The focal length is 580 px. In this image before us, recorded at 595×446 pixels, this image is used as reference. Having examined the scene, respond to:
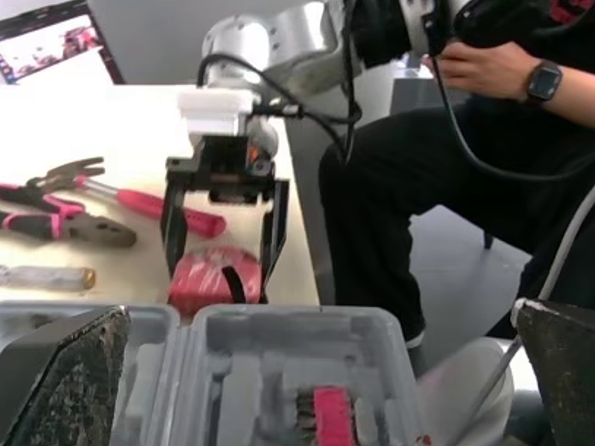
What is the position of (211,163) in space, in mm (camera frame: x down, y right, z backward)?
(-38, -56, -376)

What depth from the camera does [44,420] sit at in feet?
0.21

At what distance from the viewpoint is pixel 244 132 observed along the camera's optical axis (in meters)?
0.36

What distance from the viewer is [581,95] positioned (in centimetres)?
80.8

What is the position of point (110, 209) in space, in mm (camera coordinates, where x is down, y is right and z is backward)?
(-10, -151, -462)

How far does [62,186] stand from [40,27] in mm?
568

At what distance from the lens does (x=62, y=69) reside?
0.96 m

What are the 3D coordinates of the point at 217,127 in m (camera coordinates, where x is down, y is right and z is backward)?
(-0.056, -0.048, -0.350)

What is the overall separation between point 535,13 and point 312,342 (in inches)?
9.75

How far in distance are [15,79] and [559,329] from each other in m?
0.96

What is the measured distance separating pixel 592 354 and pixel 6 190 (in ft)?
1.57

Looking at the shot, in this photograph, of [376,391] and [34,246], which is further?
[34,246]

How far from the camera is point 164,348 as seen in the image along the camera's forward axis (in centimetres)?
30.0

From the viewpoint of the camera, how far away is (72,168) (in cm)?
50.5

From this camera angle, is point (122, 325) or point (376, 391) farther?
point (376, 391)

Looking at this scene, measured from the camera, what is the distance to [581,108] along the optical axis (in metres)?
0.82

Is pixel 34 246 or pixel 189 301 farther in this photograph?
pixel 34 246

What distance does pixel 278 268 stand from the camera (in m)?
0.39

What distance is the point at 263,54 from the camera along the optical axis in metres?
0.41

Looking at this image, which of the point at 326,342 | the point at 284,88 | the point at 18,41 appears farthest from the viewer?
the point at 18,41

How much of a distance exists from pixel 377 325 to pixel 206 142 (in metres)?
0.16

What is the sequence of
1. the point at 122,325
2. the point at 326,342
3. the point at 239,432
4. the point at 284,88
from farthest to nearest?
the point at 284,88 → the point at 326,342 → the point at 239,432 → the point at 122,325
